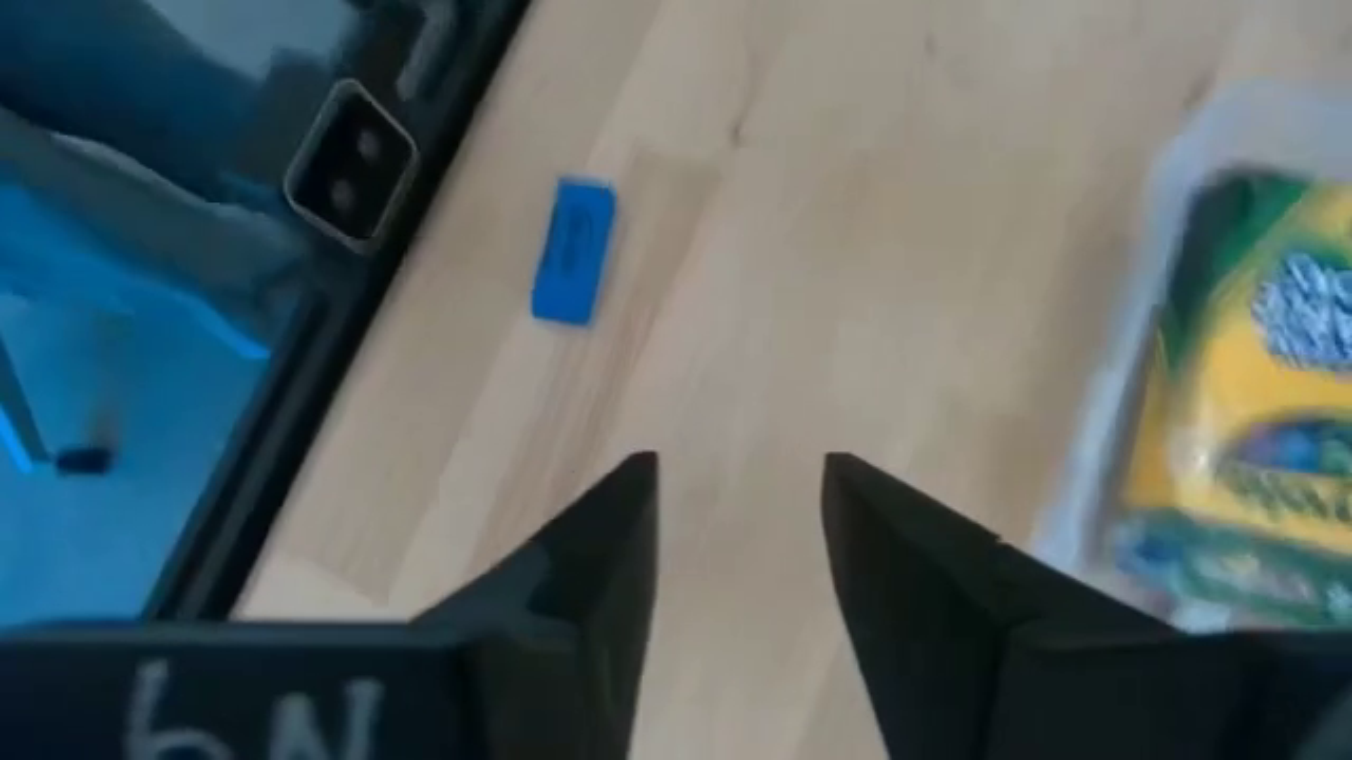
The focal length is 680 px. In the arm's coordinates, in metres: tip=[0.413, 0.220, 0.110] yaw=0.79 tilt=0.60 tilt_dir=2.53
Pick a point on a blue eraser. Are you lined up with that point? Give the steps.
Blue eraser: at (571, 271)
Spot straight below the gripper: (744, 514)
Gap right in the picture ≈ -0.058 m
Gap up in the picture ≈ 0.082 m
Picture right, in the arm's axes = (cos(yaw), sin(yaw)) = (cos(0.79), sin(0.79)) = (0.704, 0.710)
Picture up, in the arm's axes = (-sin(yaw), cos(yaw)) = (-0.710, 0.704)
Move = gap right × picture right + gap up × picture up = -0.058 × (0.704, 0.710) + 0.082 × (-0.710, 0.704) = (-0.099, 0.017) m
Target = tip + move = (0.413, 0.220) + (-0.099, 0.017) = (0.314, 0.237) m
Distance to move = √((-0.099)² + 0.017²) = 0.100 m
Lined up (within 0.02 m)? 0.100 ≥ 0.02, so no
